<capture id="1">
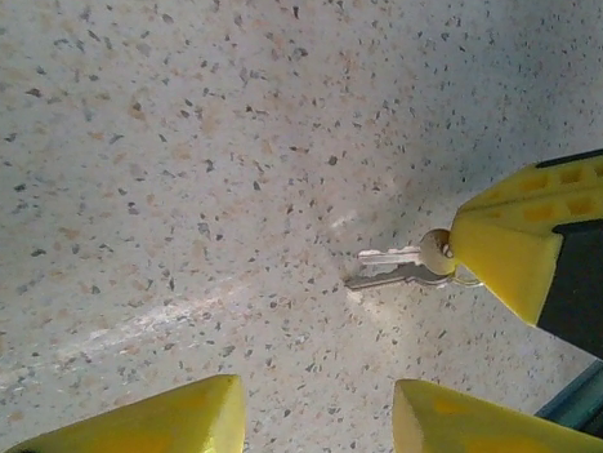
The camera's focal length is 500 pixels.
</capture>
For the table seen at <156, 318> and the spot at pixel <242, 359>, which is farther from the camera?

The spot at pixel <242, 359>

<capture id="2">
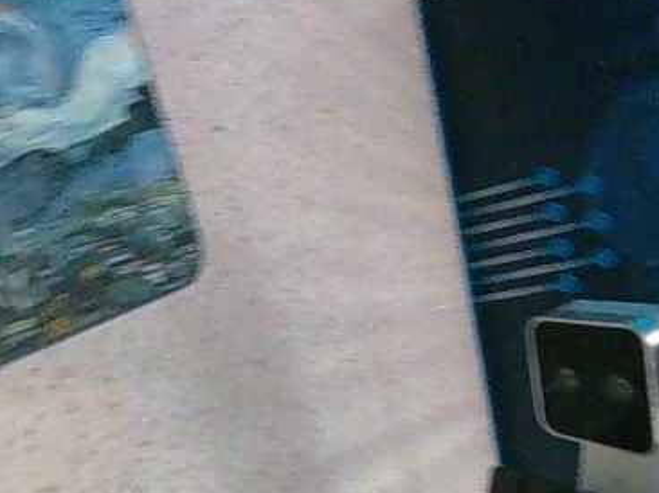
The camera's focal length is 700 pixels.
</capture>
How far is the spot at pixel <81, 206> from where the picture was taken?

7.2 inches

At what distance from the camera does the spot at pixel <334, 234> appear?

18.9 inches

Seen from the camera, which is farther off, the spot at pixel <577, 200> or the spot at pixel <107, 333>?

The spot at pixel <577, 200>

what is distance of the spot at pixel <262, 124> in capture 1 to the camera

5.9 inches

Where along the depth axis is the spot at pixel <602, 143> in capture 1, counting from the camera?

11.7 inches

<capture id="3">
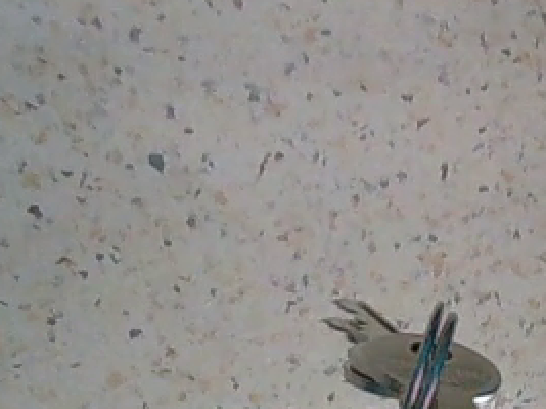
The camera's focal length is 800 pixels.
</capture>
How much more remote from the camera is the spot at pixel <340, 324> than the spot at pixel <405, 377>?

3.9 inches

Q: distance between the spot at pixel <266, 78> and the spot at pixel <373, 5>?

1.3 inches

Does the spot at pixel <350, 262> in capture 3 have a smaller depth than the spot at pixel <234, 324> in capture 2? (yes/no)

Yes

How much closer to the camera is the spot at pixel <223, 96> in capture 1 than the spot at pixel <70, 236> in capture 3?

1.7 inches

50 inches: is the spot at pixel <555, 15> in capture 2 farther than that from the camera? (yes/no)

No

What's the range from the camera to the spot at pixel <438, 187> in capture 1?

8.2 inches

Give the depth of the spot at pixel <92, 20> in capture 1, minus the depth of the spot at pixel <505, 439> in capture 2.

-24.3 inches

